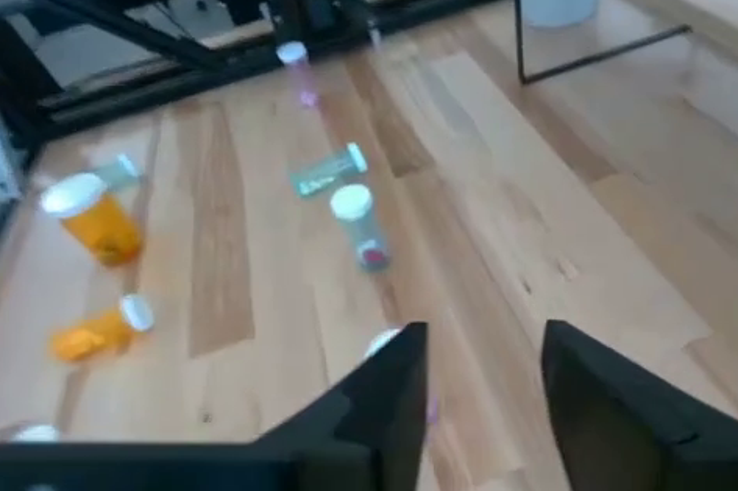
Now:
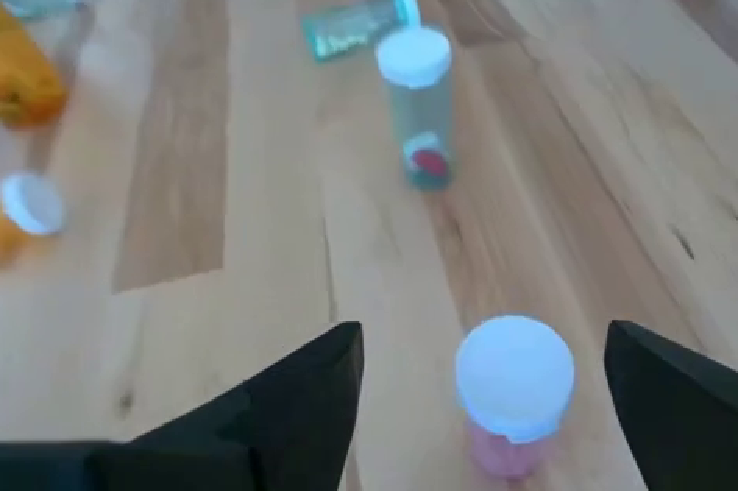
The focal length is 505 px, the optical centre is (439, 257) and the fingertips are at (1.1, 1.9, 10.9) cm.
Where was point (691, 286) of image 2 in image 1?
[528, 310]
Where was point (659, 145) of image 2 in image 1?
[516, 228]
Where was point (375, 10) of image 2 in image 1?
[339, 159]
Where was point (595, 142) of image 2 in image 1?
[476, 230]
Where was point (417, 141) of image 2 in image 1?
[364, 245]
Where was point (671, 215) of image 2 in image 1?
[520, 270]
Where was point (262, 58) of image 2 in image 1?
[267, 200]
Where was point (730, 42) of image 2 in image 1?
[566, 152]
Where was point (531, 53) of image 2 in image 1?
[439, 176]
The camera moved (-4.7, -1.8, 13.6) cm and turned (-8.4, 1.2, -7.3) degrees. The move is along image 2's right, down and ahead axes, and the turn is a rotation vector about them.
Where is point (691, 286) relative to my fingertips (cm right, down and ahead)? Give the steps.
In image 1: (528, 310)
Lens distortion: small
With the camera's turn undone = (528, 310) rotated by (8.4, -1.2, 7.3) degrees = (514, 246)
Disparity in x = 514 - 691 = -177 px
Pixels from centre = 514 - 439 = 75 px
Depth = (focal length * move right - pixels from centre * move ahead) / disparity = (505 * (-4.7) - 75 * 13.6) / (-177) = (-2373.5 - 1020) / (-177) = -3393.5 / (-177) = 19.2 cm
Right of the camera = (x - centre x) * depth / focal length = (691 - 439) * 19.2 / 505 = 9.6 cm
Down from the camera = (y - centre y) * depth / focal length = (286 - 257) * 19.2 / 505 = 1.1 cm
From the fingertips = (right, down, depth) - fingertips = (9.6, 1.1, 19.2) - (1.1, 1.9, 10.9) = (8.5, -0.8, 8.3) cm
If I closed now, would that point be between the fingertips? no
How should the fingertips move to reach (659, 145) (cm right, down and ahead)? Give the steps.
In image 1: (516, 228)
Lens distortion: small
With the camera's turn undone = (516, 228) rotated by (8.4, -1.2, 7.3) degrees = (514, 163)
Disparity in x = 514 - 659 = -145 px
Pixels from centre = 514 - 439 = 75 px
Depth = (focal length * move right - pixels from centre * move ahead) / disparity = (505 * (-4.7) - 75 * 13.6) / (-145) = (-2373.5 - 1020) / (-145) = -3393.5 / (-145) = 23.4 cm
Right of the camera = (x - centre x) * depth / focal length = (659 - 439) * 23.4 / 505 = 10.2 cm
Down from the camera = (y - centre y) * depth / focal length = (145 - 257) * 23.4 / 505 = -5.2 cm
From the fingertips = (right, down, depth) - fingertips = (10.2, -5.2, 23.4) - (1.1, 1.9, 10.9) = (9.1, -7.1, 12.5) cm
If I closed now, would that point be between the fingertips? no
